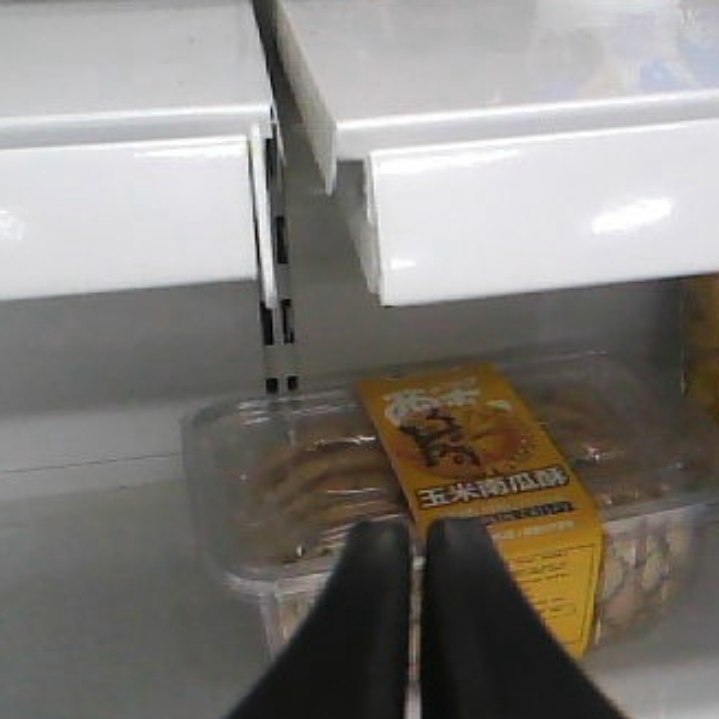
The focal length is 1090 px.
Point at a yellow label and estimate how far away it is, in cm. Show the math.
Pixel: (467, 445)
Edges: (409, 377), (590, 637)
Size in pixels = sqrt((590 - 409)^2 + (637 - 377)^2) = 317 px
Real size ≈ 15.1 cm
Distance = focal length * real size / size in pixels = 1090 * 15.1 / 317 = 51.9 cm
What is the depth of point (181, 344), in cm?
60.8
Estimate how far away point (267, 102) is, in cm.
22.3
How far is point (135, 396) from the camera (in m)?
0.62
